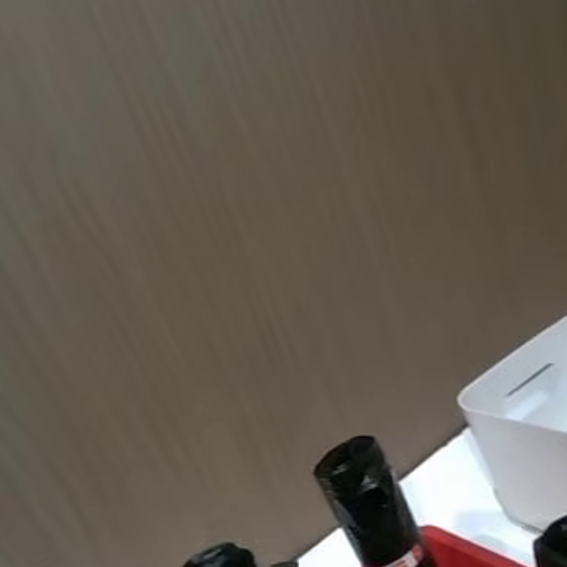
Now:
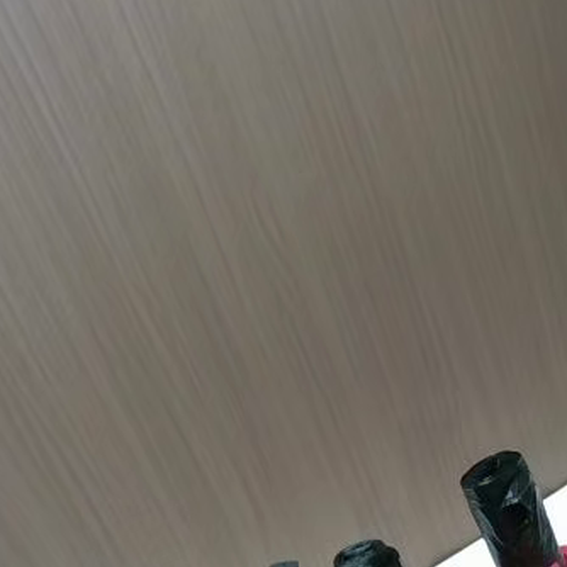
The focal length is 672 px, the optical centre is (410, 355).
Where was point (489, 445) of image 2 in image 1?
[340, 431]
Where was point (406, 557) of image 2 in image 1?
[260, 557]
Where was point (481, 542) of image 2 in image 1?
[339, 532]
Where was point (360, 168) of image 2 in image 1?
[183, 142]
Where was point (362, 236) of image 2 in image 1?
[189, 217]
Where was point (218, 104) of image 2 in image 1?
[6, 63]
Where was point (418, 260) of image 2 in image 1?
[253, 242]
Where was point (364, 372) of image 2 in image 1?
[200, 364]
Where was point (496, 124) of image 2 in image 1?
[328, 99]
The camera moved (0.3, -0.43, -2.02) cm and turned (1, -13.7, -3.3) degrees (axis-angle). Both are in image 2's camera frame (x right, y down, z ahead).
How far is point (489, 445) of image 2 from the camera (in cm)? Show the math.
Match in image 1: (340, 431)
Lens distortion: small
Corrected for the turn = (340, 431) rotated by (-1, 13.7, 3.3) degrees = (497, 444)
Disparity in x = 497 - 489 = 8 px, too small to triangulate
Depth ~ 63.7 cm
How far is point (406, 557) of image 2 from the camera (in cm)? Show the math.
Match in image 1: (260, 557)
Lens distortion: small
Corrected for the turn = (260, 557) rotated by (-1, 13.7, 3.3) degrees = (411, 560)
Disparity in x = 411 - 406 = 5 px, too small to triangulate
Depth ~ 61.0 cm
